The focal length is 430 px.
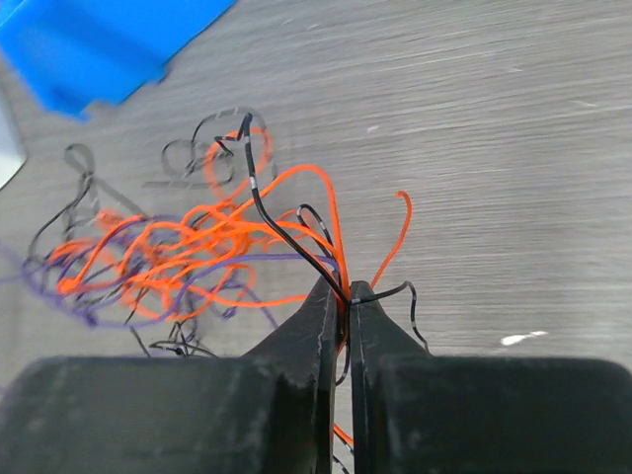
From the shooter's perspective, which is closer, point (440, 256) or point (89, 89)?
point (440, 256)

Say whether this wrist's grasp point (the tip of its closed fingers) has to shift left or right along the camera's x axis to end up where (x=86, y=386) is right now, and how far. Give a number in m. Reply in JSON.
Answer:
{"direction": "left", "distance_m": 0.028}

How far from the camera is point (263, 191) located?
0.315 metres

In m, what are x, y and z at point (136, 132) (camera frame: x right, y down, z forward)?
(-0.145, -0.085, 0.361)

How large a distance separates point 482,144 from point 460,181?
0.027 metres

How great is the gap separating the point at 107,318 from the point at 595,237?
362 millimetres

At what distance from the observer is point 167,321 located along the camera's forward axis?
34.0cm

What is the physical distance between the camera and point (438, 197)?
0.888 ft

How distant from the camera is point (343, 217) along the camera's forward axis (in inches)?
11.54

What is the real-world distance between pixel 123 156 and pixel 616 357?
382 mm

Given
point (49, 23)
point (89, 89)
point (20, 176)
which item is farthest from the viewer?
point (20, 176)

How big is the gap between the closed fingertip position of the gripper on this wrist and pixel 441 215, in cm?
14.3

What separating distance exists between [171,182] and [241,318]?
12.2cm

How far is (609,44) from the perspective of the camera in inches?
9.41

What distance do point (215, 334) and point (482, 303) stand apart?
0.192 m

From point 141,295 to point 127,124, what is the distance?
14.1cm

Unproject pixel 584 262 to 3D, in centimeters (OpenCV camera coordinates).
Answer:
(15.8, 1.5, 23.8)

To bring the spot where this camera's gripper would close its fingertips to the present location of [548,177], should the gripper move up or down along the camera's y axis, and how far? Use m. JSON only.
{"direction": "up", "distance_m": 0.054}

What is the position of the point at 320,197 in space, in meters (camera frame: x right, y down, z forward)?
(0.004, -0.028, 0.300)

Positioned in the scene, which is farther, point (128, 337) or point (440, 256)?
point (128, 337)

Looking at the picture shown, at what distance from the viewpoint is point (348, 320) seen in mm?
115

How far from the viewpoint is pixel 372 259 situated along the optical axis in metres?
0.284

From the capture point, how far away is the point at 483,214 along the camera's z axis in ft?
0.854

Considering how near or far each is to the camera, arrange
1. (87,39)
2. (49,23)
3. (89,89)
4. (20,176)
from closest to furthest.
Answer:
(49,23) < (87,39) < (89,89) < (20,176)

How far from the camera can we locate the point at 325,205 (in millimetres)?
298

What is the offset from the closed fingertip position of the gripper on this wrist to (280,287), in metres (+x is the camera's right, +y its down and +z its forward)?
(-0.034, 0.019, 0.158)

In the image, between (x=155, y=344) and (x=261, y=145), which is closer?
(x=261, y=145)
